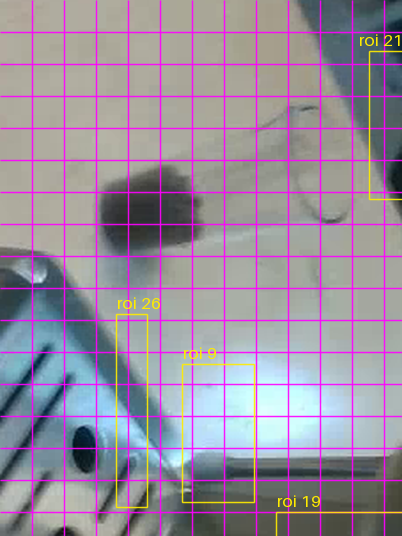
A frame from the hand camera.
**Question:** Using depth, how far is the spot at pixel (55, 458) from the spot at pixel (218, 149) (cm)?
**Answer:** 17.0 cm

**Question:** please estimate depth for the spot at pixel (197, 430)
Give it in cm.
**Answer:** 56.6 cm

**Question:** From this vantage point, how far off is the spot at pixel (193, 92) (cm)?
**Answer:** 61.2 cm

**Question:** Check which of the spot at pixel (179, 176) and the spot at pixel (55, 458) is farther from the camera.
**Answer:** the spot at pixel (179, 176)

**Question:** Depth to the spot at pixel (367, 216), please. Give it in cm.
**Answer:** 75.4 cm

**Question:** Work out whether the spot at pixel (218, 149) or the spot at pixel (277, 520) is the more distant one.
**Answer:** the spot at pixel (218, 149)

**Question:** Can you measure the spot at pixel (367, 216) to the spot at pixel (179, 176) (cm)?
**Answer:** 27.8 cm

